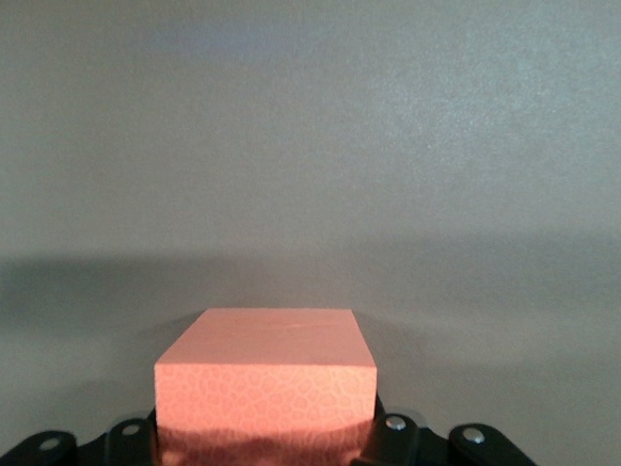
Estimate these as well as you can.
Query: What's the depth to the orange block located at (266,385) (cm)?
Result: 10.7
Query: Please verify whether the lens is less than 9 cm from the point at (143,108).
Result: no
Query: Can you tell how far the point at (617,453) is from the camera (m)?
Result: 0.176
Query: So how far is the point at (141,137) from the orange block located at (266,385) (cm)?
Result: 10.9
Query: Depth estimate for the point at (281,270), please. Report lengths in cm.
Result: 16.7
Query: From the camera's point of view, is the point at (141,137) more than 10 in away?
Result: no
